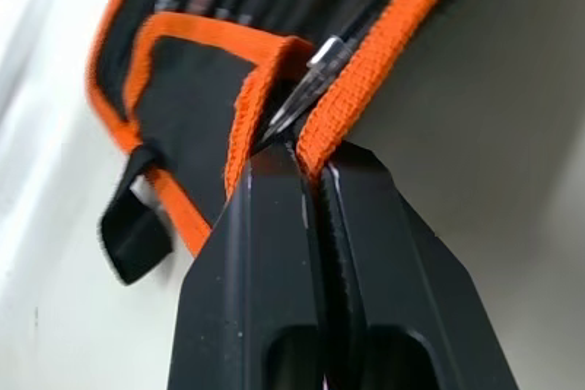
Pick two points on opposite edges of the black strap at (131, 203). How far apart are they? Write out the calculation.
True span ~ 4.0 cm
Edges: (126, 163), (140, 276)
Apparent span = sqrt((140 - 126)**2 + (276 - 163)**2) = 114 px
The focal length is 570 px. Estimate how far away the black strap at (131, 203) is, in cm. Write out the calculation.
Distance = focal length * true span / apparent span = 570 * 4.0 / 114 = 20.0 cm
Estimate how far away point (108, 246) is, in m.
0.19
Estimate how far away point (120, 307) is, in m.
0.22
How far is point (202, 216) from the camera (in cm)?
17.6
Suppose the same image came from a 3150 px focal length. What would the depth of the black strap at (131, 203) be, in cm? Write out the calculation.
Distance = focal length * true span / apparent span = 3150 * 4.0 / 114 = 110.5 cm
